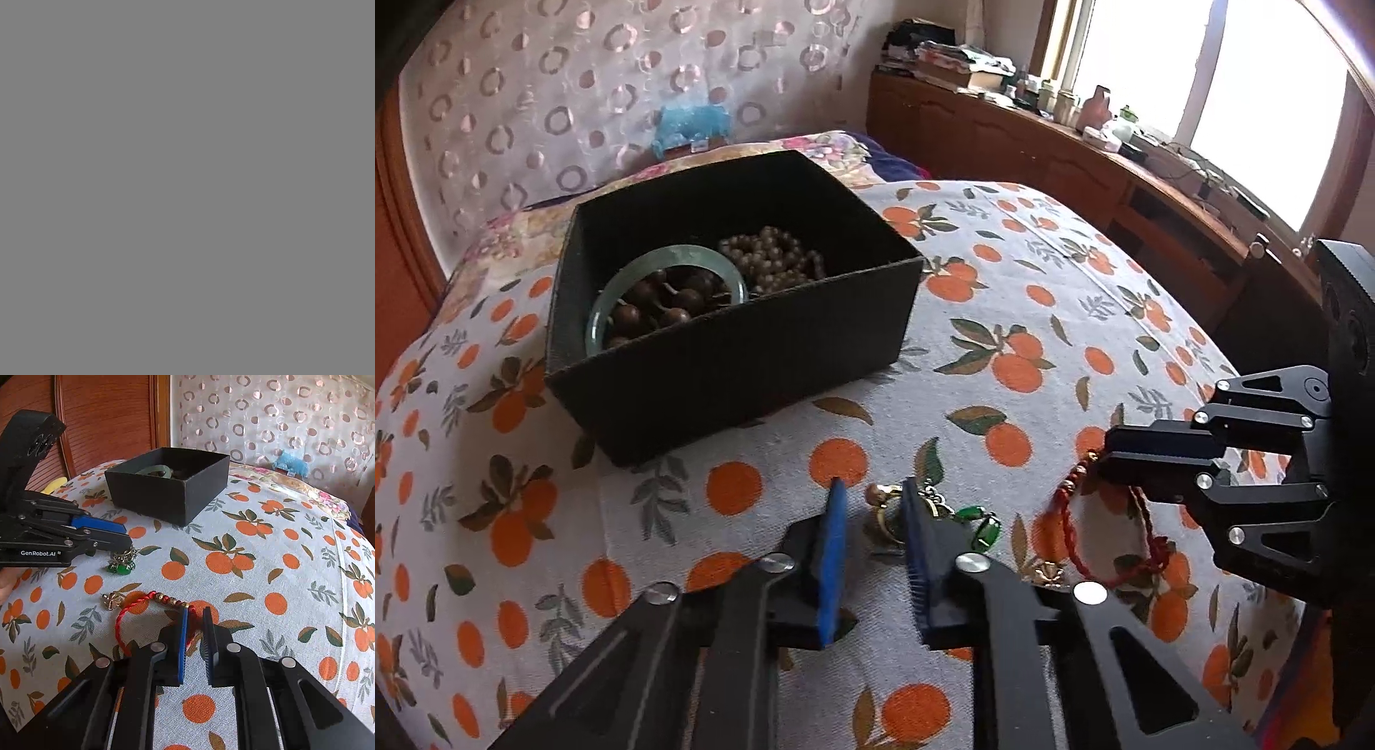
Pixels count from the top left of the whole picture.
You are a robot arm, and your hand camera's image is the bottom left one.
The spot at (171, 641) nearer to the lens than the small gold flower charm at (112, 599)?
yes
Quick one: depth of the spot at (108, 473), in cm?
19.4
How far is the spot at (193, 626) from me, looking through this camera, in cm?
12.4
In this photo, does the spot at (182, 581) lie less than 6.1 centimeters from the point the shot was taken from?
no
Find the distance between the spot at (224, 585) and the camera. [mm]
146
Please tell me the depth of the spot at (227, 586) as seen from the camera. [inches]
5.7
